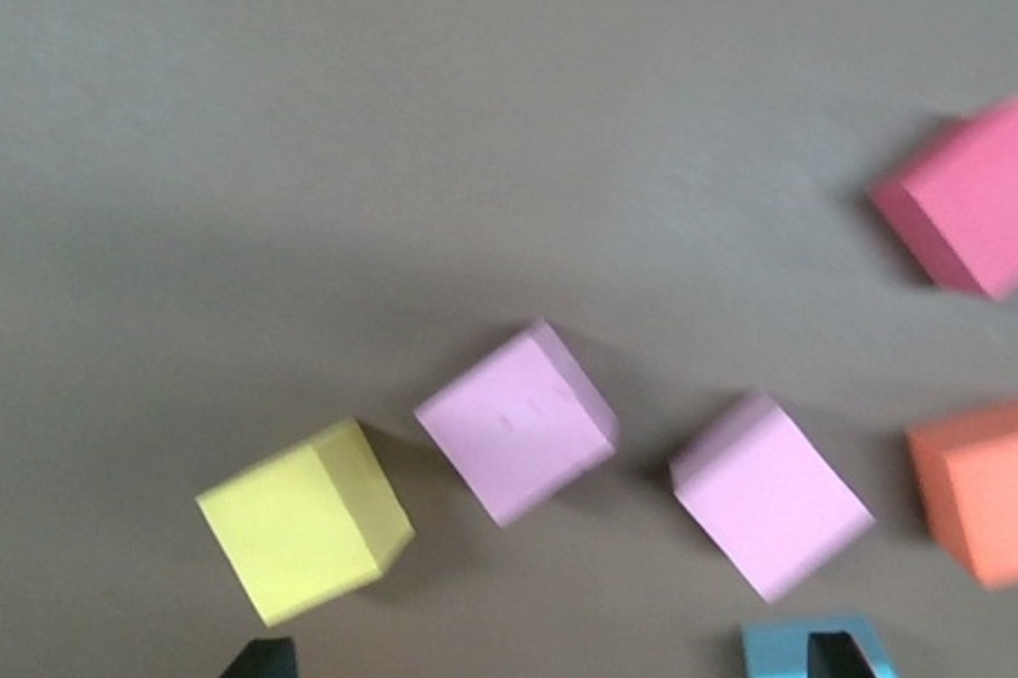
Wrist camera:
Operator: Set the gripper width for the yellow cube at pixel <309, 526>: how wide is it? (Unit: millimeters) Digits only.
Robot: 75
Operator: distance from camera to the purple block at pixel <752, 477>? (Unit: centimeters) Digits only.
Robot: 36.7
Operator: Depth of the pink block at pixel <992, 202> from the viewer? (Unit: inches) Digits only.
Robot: 14.0
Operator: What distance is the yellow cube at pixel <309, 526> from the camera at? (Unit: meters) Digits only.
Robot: 0.376
